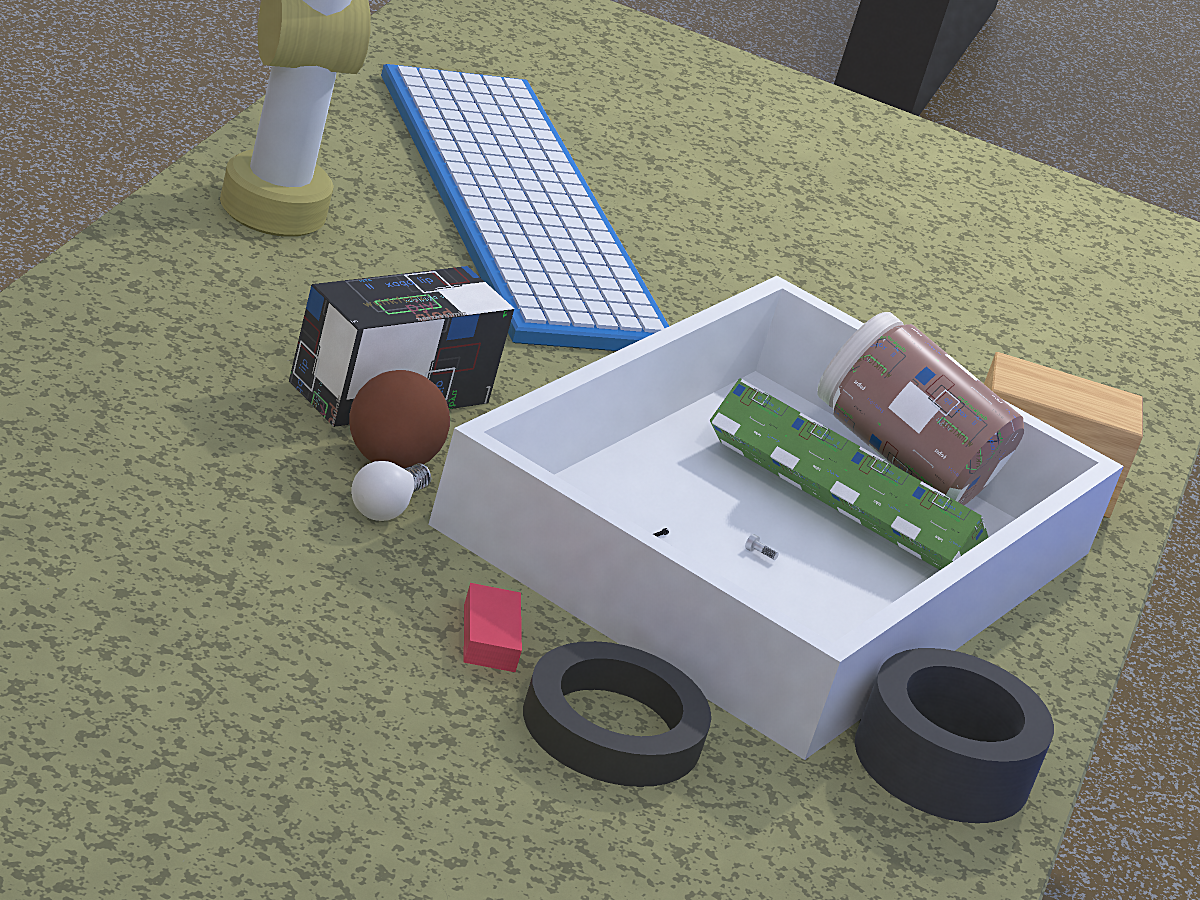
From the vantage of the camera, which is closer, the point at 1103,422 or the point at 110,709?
the point at 110,709

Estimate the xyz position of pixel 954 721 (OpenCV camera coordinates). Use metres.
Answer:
(0.224, 0.172, 1.880)

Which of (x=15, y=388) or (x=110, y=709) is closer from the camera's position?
(x=110, y=709)

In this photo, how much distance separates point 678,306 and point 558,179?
178mm

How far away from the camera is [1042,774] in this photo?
6.139 ft

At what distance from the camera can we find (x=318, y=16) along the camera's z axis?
214.9 centimetres

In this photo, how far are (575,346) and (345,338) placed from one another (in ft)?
0.843

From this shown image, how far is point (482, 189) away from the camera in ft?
7.685

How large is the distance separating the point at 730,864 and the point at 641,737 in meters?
0.095

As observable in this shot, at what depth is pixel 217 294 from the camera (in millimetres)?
2125

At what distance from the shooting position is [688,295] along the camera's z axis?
231.5 centimetres

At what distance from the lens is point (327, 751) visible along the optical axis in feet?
5.589

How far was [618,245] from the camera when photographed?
2.326 metres

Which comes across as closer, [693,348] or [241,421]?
[241,421]

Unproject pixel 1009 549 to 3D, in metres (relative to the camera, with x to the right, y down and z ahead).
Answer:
(0.270, 0.066, 1.959)

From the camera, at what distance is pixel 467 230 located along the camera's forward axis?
89.93 inches

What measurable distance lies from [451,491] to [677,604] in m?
0.177
